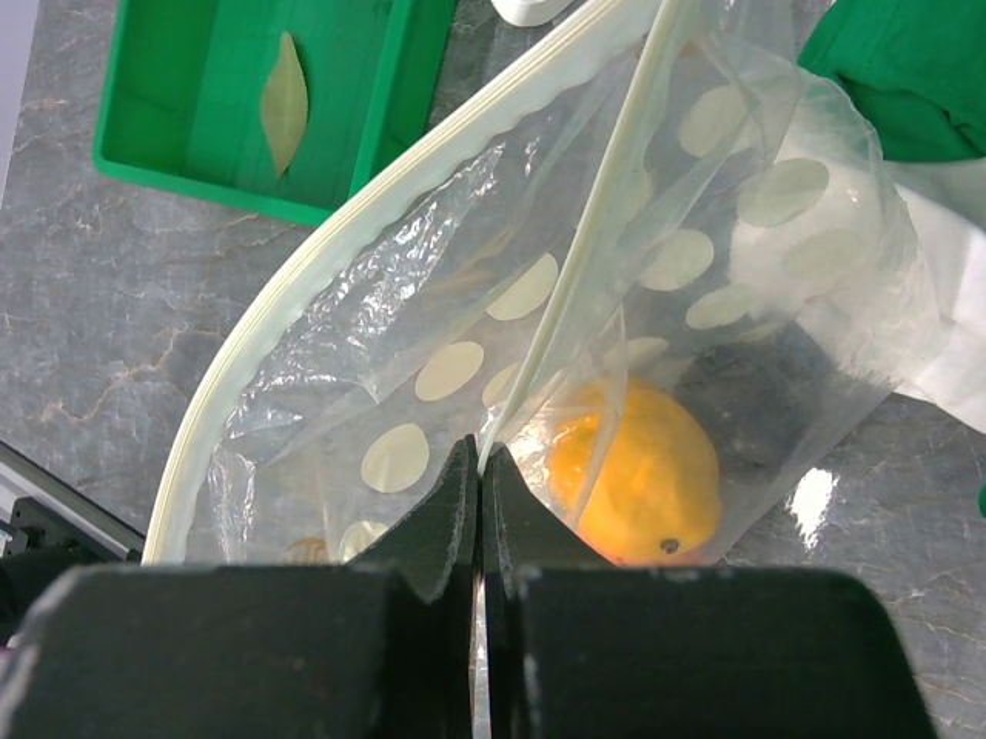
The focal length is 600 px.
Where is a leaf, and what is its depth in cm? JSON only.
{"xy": [285, 91], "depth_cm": 42.8}
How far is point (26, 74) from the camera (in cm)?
56.6
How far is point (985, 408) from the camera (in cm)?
25.0
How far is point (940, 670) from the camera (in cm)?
27.3
